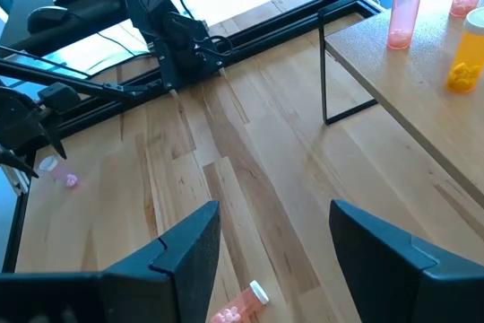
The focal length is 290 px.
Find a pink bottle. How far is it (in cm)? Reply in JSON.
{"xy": [406, 17], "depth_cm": 27.1}
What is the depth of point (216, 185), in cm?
43.0
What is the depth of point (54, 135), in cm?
42.3
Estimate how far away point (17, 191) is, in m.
0.51
